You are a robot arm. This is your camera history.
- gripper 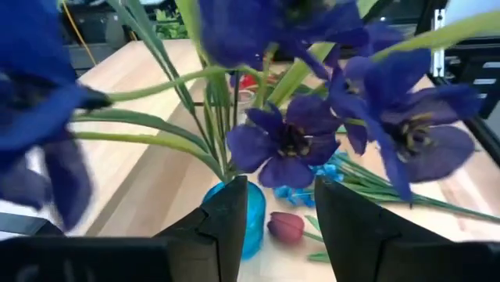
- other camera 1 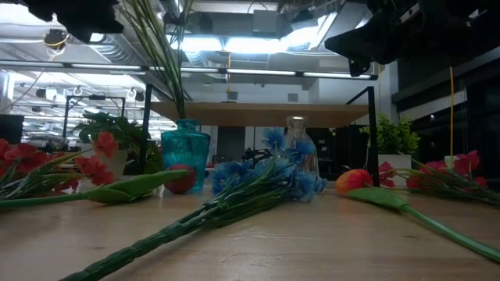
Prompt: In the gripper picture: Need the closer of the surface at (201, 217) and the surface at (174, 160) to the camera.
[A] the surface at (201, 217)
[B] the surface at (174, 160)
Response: A

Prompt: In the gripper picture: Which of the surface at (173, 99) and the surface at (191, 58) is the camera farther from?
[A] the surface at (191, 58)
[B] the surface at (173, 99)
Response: A

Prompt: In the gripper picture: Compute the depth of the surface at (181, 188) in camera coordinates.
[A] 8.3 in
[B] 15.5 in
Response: B

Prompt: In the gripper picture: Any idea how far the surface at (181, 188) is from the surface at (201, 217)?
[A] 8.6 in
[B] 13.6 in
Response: B

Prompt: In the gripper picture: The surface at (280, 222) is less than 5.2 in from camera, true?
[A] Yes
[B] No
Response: B

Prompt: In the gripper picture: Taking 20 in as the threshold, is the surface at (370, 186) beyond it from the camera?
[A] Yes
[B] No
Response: B

